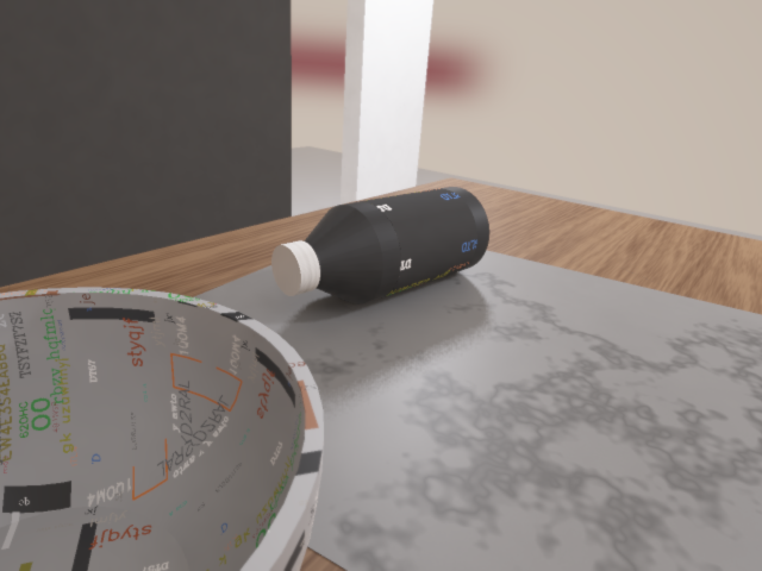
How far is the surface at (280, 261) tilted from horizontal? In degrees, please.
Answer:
90 deg
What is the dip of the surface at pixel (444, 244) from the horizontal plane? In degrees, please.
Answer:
79 deg
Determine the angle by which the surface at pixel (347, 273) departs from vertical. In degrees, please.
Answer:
3 deg
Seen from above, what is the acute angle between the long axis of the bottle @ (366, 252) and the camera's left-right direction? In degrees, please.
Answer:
43 deg
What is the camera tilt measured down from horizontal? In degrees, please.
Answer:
23 deg
